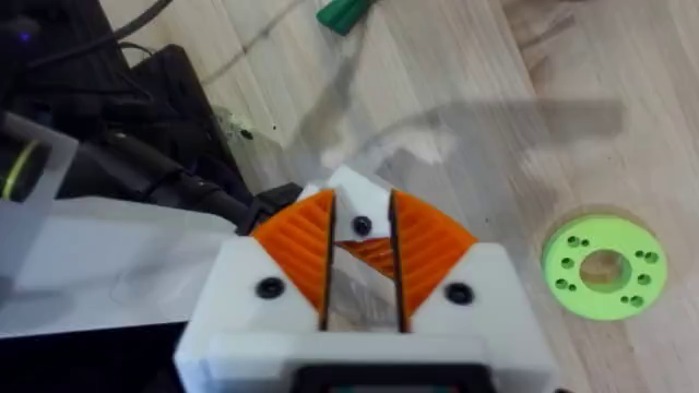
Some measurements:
From where the picture was taken, point 676,222 is about thirty-three centimetres away.
The distance between the lens and point 20,288 is fifteen centimetres.
Relative to the camera, point 383,84 sits at a depth of thirty-seven centimetres.
From point 676,222 to point 365,269 it is twenty-seven centimetres.
The distance from the camera to point 365,269 is forty centimetres.
